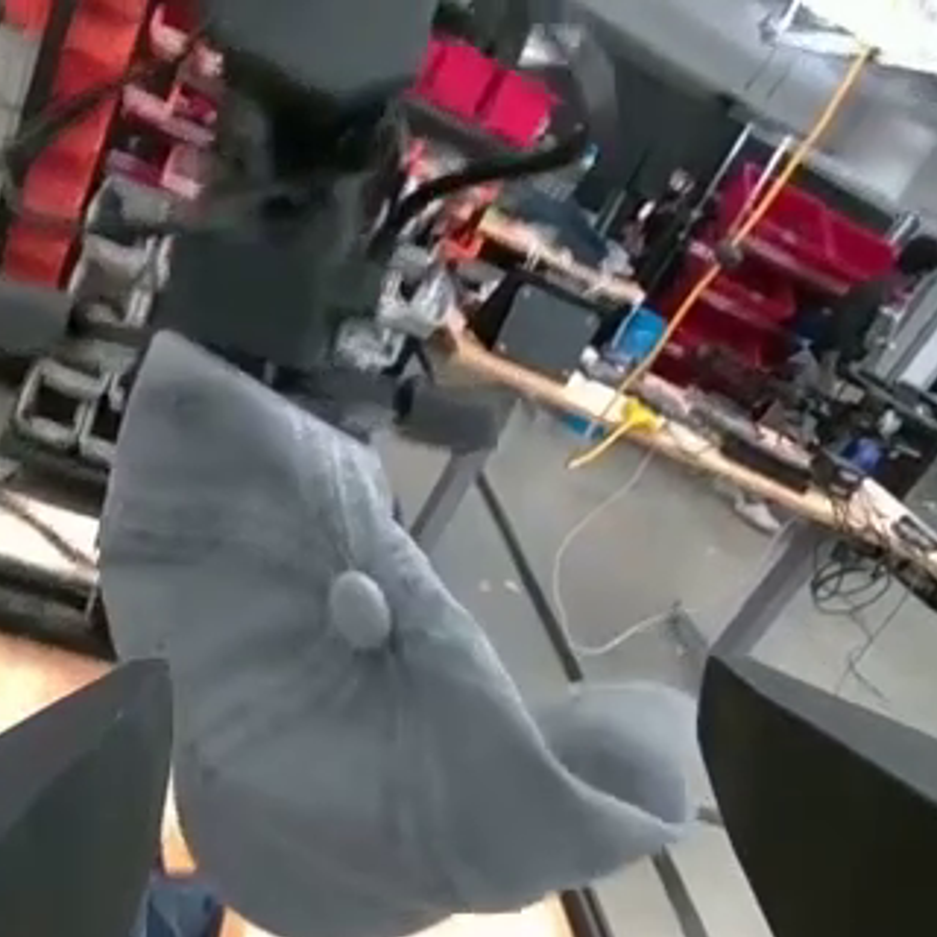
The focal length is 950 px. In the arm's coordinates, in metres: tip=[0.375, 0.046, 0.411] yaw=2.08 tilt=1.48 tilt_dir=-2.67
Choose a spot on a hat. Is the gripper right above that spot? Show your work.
Hat: at (335, 704)
Where the gripper would land: below the picture
Offset right in the picture ≈ 0.012 m
Offset up in the picture ≈ 0.079 m
Picture right, in the arm's axes = (cos(yaw), sin(yaw)) = (cos(2.08), sin(2.08)) = (-0.487, 0.873)
Picture up, in the arm's axes = (-sin(yaw), cos(yaw)) = (-0.873, -0.487)
Move = offset right × picture right + offset up × picture up = 0.012 × (-0.487, 0.873) + 0.079 × (-0.873, -0.487) = (-0.075, -0.028) m
Goal = tip + move = (0.375, 0.046) + (-0.075, -0.028) = (0.300, 0.018) m
Length of the move = √((-0.075)² + (-0.028)²) = 0.080 m
Lined up (within 0.02 m)? 0.080 ≥ 0.02, so no
